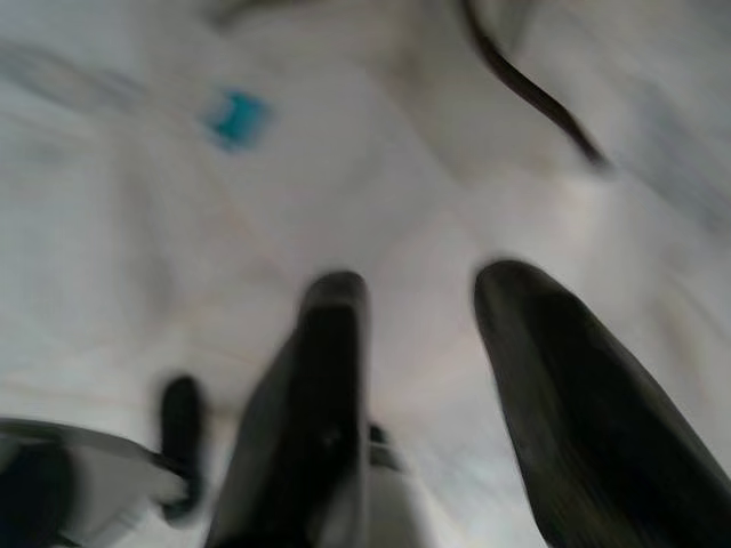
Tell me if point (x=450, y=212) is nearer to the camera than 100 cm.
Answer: yep
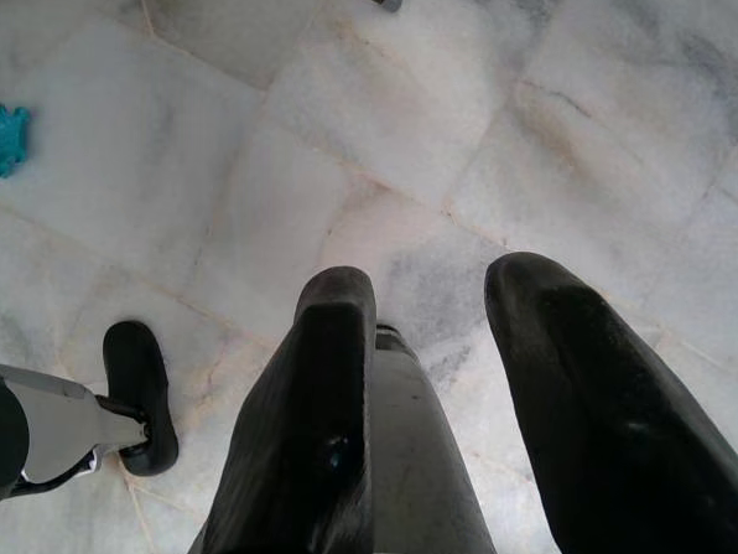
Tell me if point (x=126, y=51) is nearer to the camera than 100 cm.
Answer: yep
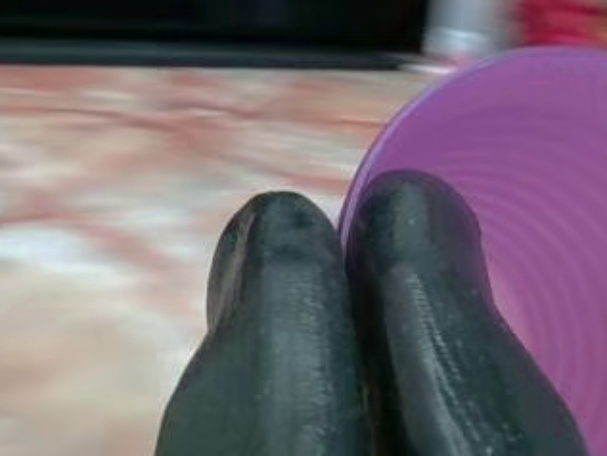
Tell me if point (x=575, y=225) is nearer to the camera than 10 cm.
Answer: nope
